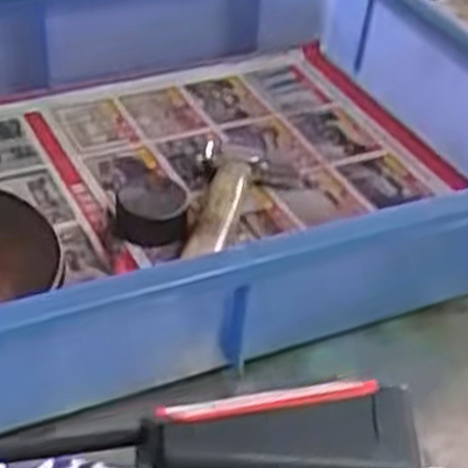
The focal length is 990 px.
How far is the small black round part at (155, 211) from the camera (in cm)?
51.4
